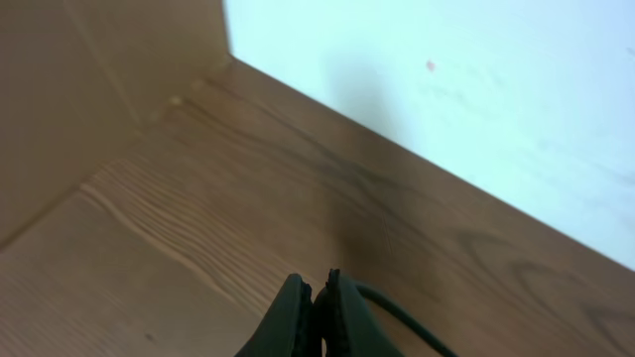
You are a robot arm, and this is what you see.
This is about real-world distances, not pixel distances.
<question>Measure the straight-line distance from the point at column 421, row 164 to the point at column 347, row 249.</question>
<answer>8.0 inches</answer>
<question>is the camera less than 9 inches away from the point at column 611, row 211
(yes/no)</question>
<answer>no</answer>
<question>Which is closer to the camera if you compare the point at column 347, row 249 and the point at column 421, row 164?</question>
<answer>the point at column 347, row 249</answer>
<question>Please compare the point at column 345, row 88 and the point at column 450, row 281 and say which is nearer to the camera.</question>
<answer>the point at column 450, row 281</answer>
